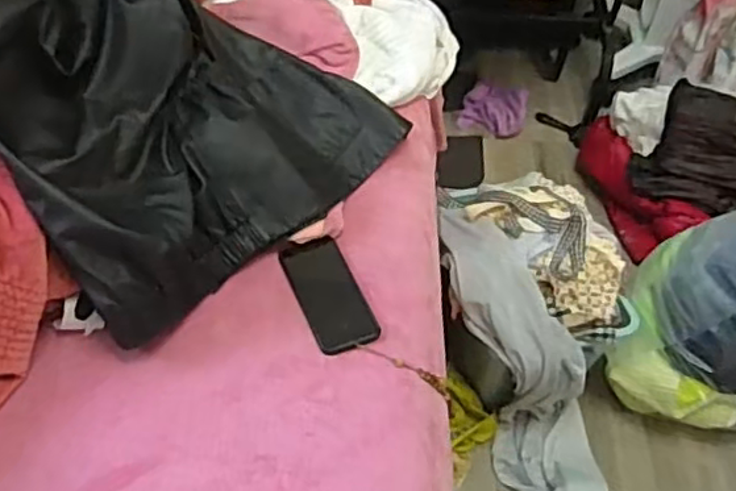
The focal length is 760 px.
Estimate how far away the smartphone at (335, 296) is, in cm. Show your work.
Opposite edges: (305, 242), (355, 350)
Physical size across the view ≈ 14.9 cm
Apparent size = sqrt((355 - 305)^2 + (350 - 242)^2) = 119 px
Distance = focal length * physical size / apparent size = 760 * 14.9 / 119 = 95.2 cm
